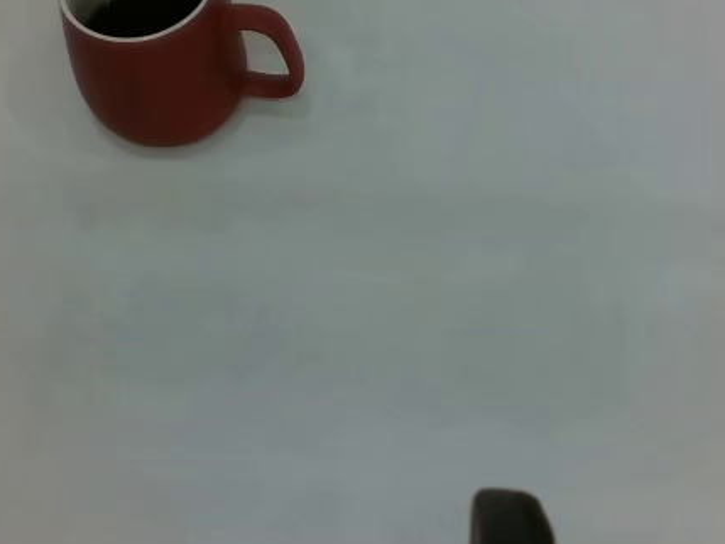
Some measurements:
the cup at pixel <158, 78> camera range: 521 millimetres
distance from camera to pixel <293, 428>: 495 millimetres
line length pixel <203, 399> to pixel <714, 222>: 285 millimetres
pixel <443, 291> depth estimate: 534 millimetres
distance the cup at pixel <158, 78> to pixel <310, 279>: 129 millimetres
